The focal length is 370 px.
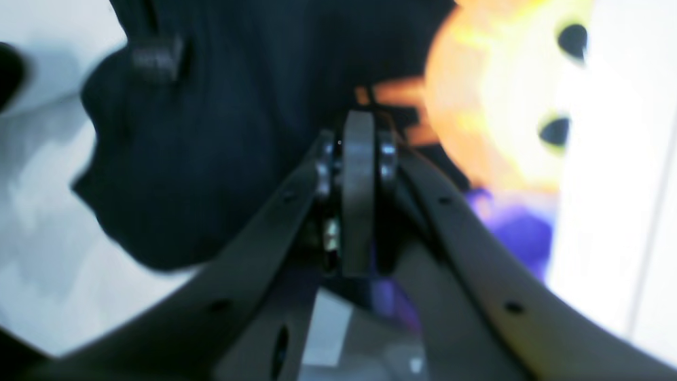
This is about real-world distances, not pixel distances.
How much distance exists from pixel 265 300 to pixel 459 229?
0.039m

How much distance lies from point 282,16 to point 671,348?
24.0 centimetres

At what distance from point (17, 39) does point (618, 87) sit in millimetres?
388

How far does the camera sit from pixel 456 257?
2.57 inches

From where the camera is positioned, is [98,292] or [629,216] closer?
[629,216]

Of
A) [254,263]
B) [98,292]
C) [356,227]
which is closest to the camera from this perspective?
[254,263]

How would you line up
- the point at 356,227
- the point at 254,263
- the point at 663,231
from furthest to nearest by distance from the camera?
the point at 663,231 → the point at 356,227 → the point at 254,263

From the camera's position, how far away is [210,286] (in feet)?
0.207

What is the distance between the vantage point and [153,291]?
24.0cm

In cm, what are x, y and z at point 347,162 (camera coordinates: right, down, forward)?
(0.2, -0.7, 9.4)

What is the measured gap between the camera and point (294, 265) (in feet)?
0.247

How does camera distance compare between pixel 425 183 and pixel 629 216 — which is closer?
pixel 425 183

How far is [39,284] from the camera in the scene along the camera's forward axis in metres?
0.276

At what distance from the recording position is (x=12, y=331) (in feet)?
0.944

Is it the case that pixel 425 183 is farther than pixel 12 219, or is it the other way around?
pixel 12 219

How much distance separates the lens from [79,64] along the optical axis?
263mm

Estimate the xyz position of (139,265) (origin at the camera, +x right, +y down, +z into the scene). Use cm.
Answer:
(-12.4, 4.6, 24.4)

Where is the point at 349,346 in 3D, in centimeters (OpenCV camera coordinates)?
(0.6, 7.9, 19.2)

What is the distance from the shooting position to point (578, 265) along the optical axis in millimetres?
155

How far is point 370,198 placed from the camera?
93 millimetres

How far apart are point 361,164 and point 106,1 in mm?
253

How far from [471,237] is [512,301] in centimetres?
1.6
